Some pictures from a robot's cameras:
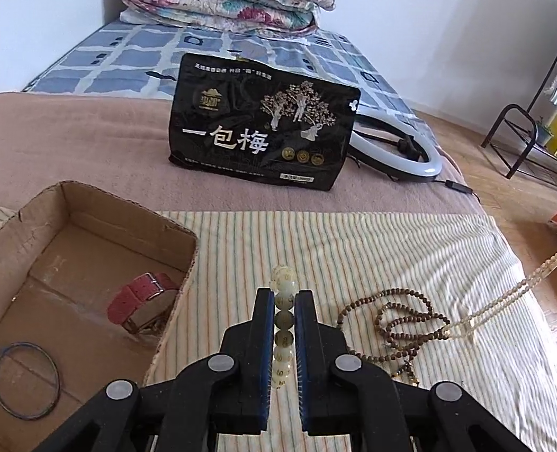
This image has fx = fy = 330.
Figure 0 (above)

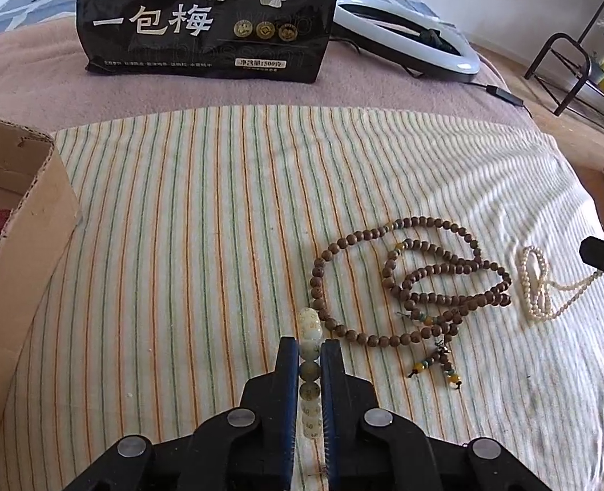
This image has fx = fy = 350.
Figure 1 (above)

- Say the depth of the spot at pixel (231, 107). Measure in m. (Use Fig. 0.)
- 0.387m or so.
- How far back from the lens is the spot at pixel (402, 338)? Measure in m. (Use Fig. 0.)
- Depth: 0.318m.
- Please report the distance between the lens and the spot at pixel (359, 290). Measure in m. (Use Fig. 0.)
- Around 0.355m.
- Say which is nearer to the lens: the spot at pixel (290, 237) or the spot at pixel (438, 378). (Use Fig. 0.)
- The nearer one is the spot at pixel (438, 378).
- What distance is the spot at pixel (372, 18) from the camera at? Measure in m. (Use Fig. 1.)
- The depth is 0.471m.
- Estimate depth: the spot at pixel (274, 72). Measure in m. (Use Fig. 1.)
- The camera is 0.300m from the spot at pixel (274, 72).
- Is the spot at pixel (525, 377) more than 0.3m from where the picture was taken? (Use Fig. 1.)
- No.
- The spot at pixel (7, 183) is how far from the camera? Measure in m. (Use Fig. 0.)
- The spot at pixel (7, 183) sits about 0.316m away.
